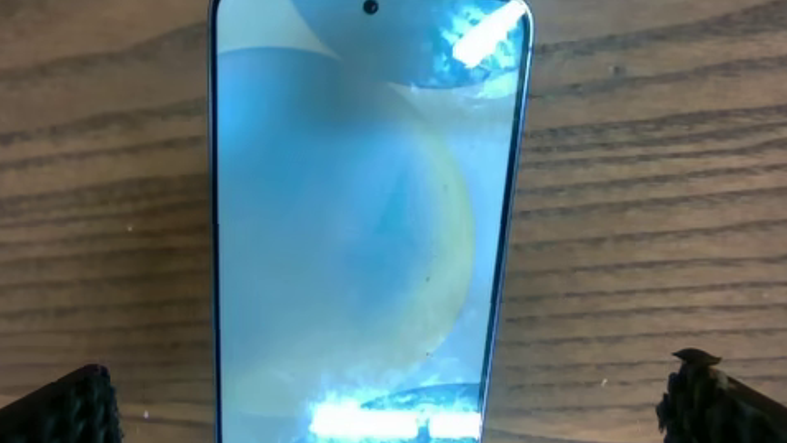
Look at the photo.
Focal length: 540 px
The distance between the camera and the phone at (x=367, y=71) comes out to 12.5 centimetres.
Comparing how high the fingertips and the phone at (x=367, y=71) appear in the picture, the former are lower.
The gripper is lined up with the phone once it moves 0.1 centimetres left and 4.5 centimetres up.
